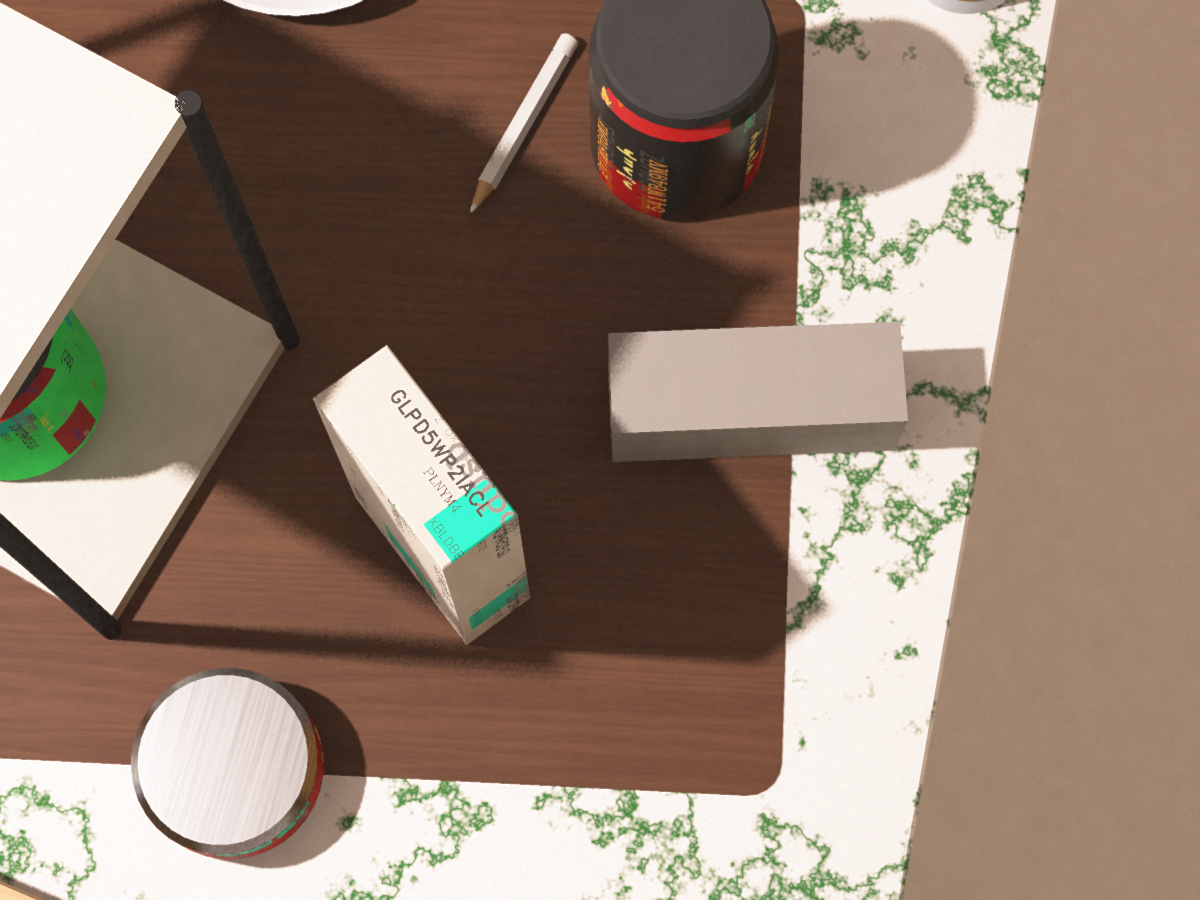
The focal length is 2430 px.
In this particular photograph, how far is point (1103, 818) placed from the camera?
1911mm

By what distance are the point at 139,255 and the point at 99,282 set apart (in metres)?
0.023

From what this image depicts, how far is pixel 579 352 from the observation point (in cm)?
118.8

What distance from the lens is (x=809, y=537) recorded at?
116.6 centimetres

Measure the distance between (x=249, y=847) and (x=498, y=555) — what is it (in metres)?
0.191

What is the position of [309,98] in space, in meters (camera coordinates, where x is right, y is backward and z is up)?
(-0.146, -1.221, 0.176)

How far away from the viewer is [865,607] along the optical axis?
1.157 m

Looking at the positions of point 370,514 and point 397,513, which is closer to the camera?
point 397,513

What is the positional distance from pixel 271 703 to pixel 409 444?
184mm

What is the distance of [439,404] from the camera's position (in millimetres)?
1181

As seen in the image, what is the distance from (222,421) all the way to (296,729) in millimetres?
158

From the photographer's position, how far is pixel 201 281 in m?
1.197

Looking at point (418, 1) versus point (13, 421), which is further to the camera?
point (418, 1)

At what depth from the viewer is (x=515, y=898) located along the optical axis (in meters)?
1.124

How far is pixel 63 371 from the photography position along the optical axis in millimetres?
1082

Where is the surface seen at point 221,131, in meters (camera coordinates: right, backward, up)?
(-0.189, -1.216, 0.159)

